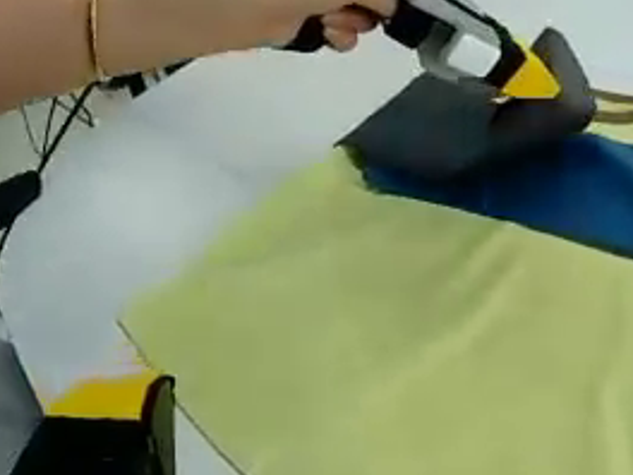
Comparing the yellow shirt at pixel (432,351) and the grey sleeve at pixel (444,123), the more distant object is the grey sleeve.
